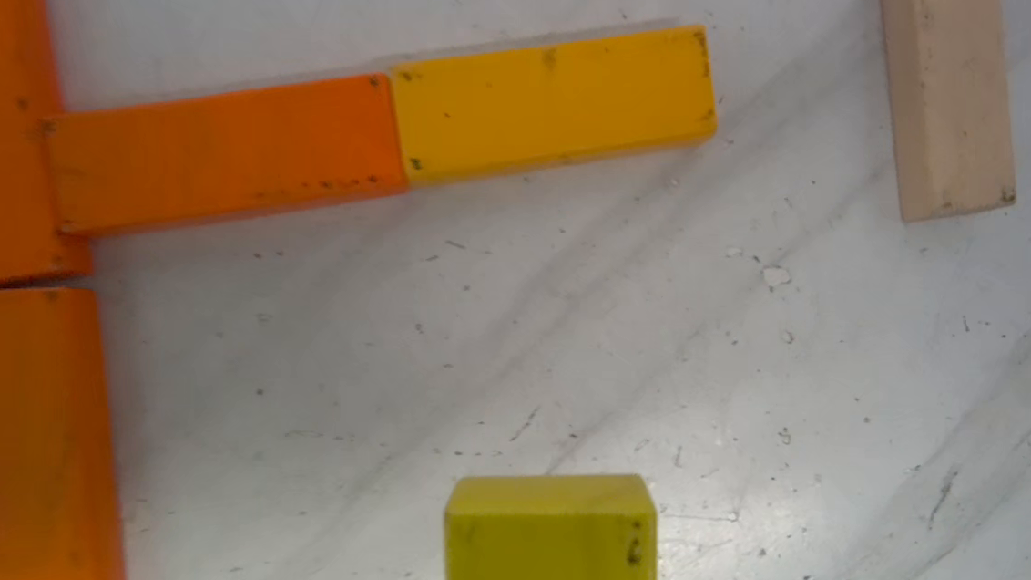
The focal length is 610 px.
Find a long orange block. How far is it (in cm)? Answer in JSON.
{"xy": [292, 146], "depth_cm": 16.2}
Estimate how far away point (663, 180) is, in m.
0.186
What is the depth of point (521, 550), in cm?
8.0
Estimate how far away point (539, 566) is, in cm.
8.0
